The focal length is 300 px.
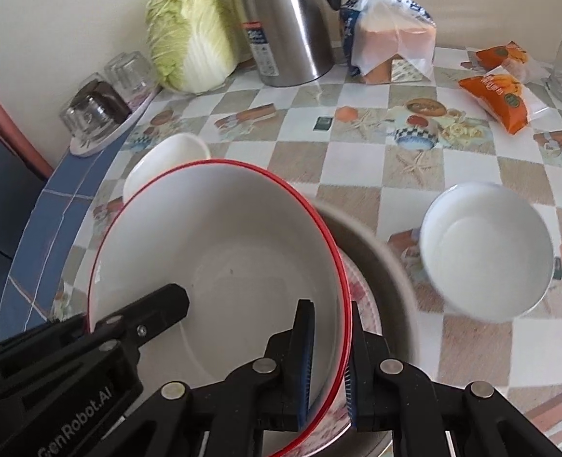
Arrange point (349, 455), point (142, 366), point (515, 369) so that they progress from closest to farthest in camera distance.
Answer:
point (142, 366)
point (349, 455)
point (515, 369)

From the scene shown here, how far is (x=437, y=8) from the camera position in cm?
33.3

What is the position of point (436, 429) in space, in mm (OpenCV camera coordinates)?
(33, 45, 48)

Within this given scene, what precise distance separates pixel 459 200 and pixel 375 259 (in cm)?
9.1

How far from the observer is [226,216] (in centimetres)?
14.7

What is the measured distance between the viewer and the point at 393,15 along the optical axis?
270 mm

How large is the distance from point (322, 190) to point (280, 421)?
0.851 ft

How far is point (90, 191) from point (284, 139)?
1.181 feet

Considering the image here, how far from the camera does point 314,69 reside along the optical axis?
0.397 metres

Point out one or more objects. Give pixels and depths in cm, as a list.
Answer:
- squarish white bowl [163,163]: 33.9 cm
- grey metal basin [385,272]: 18.6 cm
- round white bowl [486,253]: 20.1 cm

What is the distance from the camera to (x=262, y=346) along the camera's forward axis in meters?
0.143

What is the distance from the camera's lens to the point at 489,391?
5.5 cm

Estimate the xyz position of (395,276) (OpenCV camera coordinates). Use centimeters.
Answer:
(7.4, 3.1, 18.0)

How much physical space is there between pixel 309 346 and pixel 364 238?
0.123 metres

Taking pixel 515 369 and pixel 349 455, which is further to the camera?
pixel 515 369

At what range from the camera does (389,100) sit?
0.342 metres

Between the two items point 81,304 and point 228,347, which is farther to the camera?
point 81,304

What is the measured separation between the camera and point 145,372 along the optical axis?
0.388 ft
